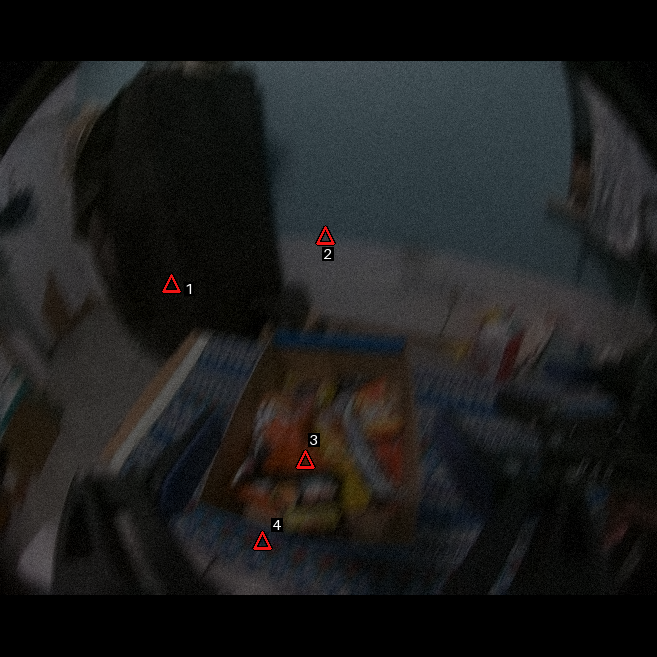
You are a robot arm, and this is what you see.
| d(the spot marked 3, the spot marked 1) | 62cm |
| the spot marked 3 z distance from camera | 23cm |
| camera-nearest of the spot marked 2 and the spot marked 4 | the spot marked 4 |
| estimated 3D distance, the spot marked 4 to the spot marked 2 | 95cm |
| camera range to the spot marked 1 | 61cm |
